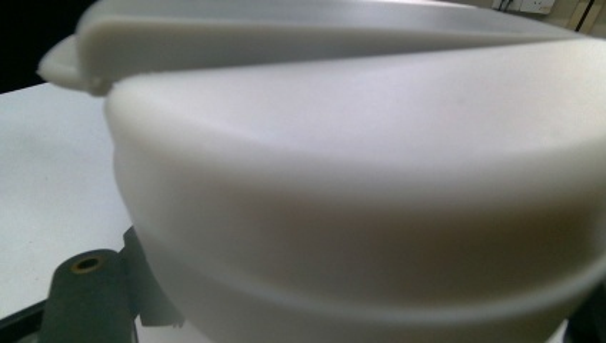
What is the distance between pixel (25, 180) and pixel (96, 125), measured point to point?
Options: 8cm | 5cm
-> 8cm
How far does pixel (47, 235) lie from the point of view of this shot?
Options: 32cm | 18cm | 58cm | 10cm
-> 18cm
Looking at this photo, would you say pixel (25, 180) is nearer to the camera than pixel (96, 125)?
Options: Yes | No
-> Yes
Seen from the camera, which is farther off, pixel (87, 145) or pixel (29, 225)?
Options: pixel (87, 145) | pixel (29, 225)
-> pixel (87, 145)
How far from the camera would you say pixel (46, 135) is?
Options: 13cm | 57cm | 27cm
-> 27cm
